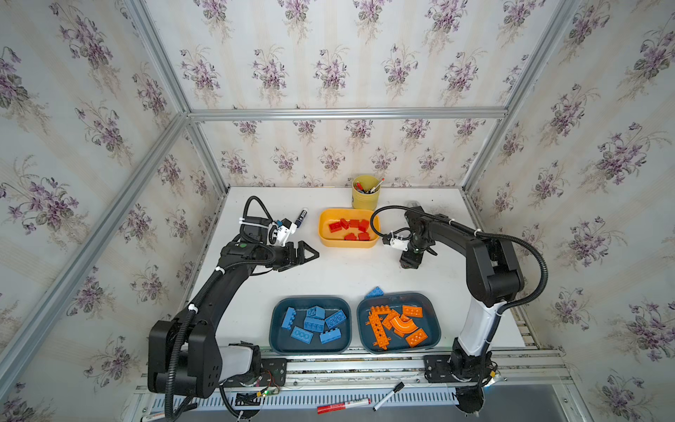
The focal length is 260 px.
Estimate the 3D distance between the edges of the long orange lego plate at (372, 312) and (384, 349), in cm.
11.1
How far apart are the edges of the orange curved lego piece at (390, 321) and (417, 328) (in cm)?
8.5
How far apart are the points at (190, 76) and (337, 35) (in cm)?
51.7
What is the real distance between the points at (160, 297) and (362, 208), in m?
0.775
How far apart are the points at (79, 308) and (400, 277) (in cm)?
89.0
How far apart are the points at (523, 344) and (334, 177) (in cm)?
94.4
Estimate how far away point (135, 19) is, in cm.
72.3
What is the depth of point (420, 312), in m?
0.848
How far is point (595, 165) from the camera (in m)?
0.692
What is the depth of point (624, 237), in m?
0.622
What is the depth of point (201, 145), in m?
1.045
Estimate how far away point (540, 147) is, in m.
0.867
